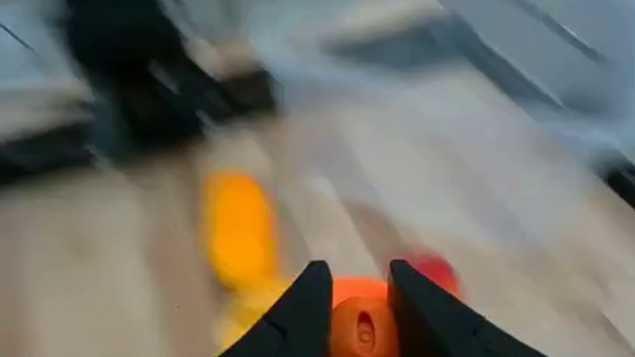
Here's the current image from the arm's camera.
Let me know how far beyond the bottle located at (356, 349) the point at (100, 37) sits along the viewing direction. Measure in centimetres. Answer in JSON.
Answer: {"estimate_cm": 29.2}
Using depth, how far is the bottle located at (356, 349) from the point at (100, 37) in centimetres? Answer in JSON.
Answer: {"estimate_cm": 37.5}
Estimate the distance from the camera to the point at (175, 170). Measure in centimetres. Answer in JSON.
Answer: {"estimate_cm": 46.4}
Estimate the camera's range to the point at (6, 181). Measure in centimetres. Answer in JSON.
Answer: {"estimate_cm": 44.7}
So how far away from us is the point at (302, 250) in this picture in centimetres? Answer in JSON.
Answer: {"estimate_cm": 38.8}
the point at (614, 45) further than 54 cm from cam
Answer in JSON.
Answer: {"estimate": false}
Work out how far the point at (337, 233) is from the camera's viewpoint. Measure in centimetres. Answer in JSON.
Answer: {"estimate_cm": 39.7}
